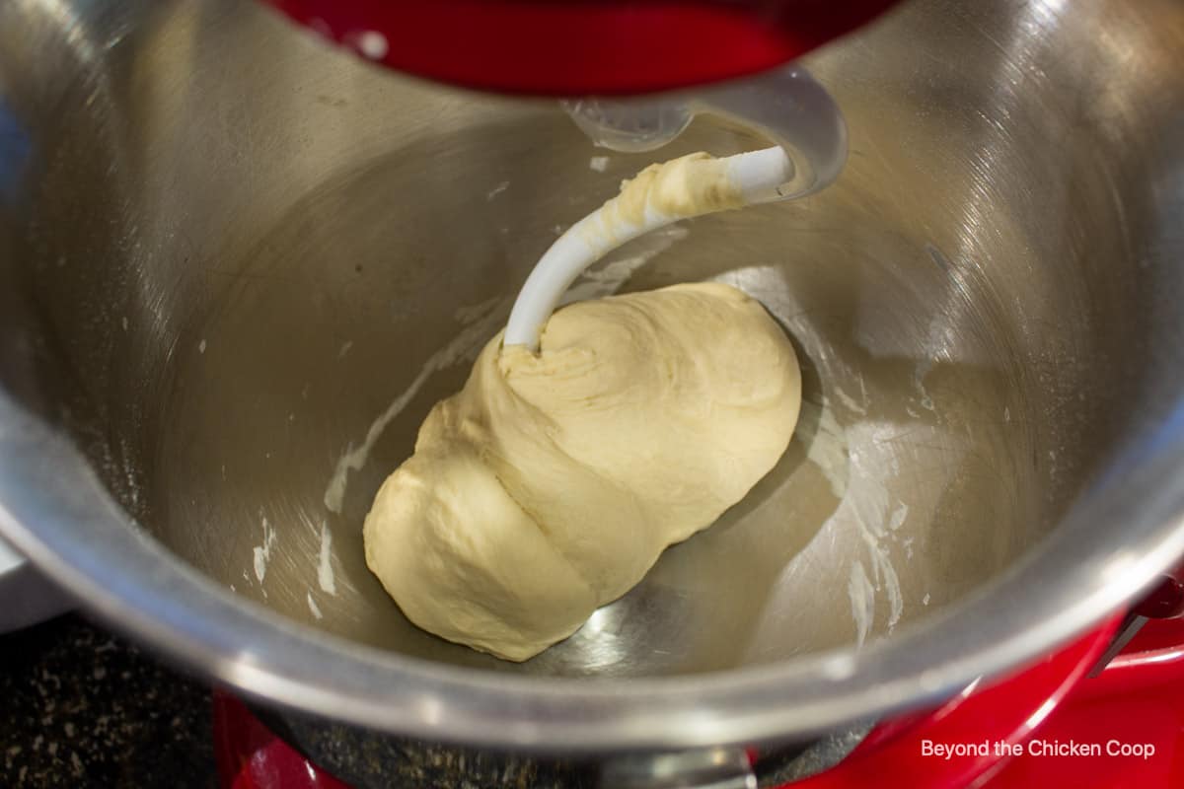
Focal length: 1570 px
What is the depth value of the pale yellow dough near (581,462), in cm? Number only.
50.6
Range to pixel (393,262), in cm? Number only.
52.2
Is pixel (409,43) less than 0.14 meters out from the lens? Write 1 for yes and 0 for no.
0
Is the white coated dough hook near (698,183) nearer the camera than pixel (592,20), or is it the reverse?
pixel (592,20)
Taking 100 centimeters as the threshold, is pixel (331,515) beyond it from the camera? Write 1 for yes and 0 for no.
0
